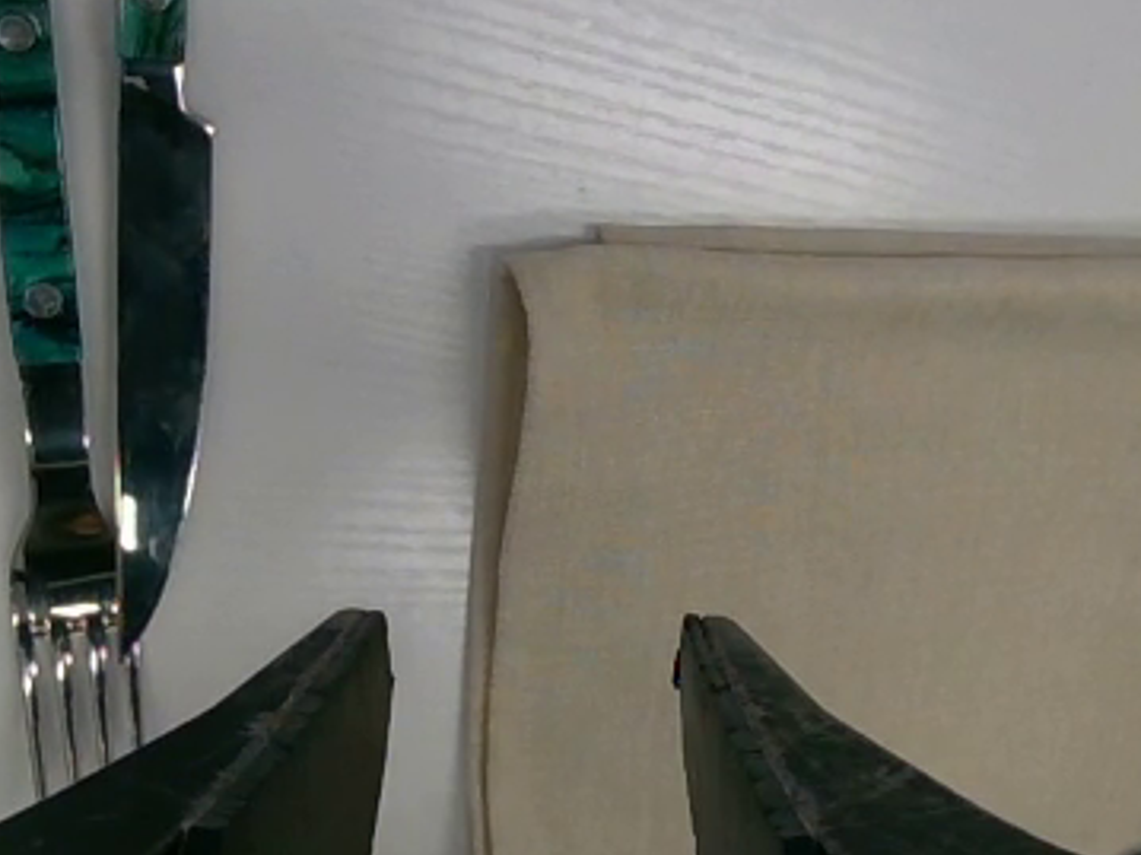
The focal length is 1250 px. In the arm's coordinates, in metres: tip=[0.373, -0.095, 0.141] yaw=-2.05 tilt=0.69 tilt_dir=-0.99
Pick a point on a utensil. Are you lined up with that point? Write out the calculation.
Utensil: pixel (166, 144)
Spot straight below the gripper: (326, 407)
Error right in the picture ≈ -0.028 m
Error up in the picture ≈ 0.054 m
Picture right, in the arm's axes = (cos(yaw), sin(yaw)) = (cos(-2.05), sin(-2.05)) = (-0.461, -0.887)
Picture up, in the arm's axes = (-sin(yaw), cos(yaw)) = (0.887, -0.461)
Move = error right · picture right + error up · picture up = -0.028 · (-0.461, -0.887) + 0.054 · (0.887, -0.461) = (0.061, 0.000) m
Target = tip + move = (0.373, -0.095) + (0.061, 0.000) = (0.434, -0.095) m
Distance to move = √(0.061² + 0.000²) = 0.061 m
Lined up (within 0.02 m)? 0.061 ≥ 0.02, so no
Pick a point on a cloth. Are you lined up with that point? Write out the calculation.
Cloth: pixel (986, 478)
Spot straight below the gripper: (326, 407)
Error right in the picture ≈ 0.173 m
Error up in the picture ≈ -0.035 m
Picture right, in the arm's axes = (cos(yaw), sin(yaw)) = (cos(-2.05), sin(-2.05)) = (-0.461, -0.887)
Picture up, in the arm's axes = (-sin(yaw), cos(yaw)) = (0.887, -0.461)
Move = error right · picture right + error up · picture up = 0.173 · (-0.461, -0.887) + (-0.035) · (0.887, -0.461) = (-0.111, -0.137) m
Target = tip + move = (0.373, -0.095) + (-0.111, -0.137) = (0.262, -0.232) m
Distance to move = √((-0.111)² + (-0.137)²) = 0.176 m
Lined up (within 0.02 m)? 0.176 ≥ 0.02, so no
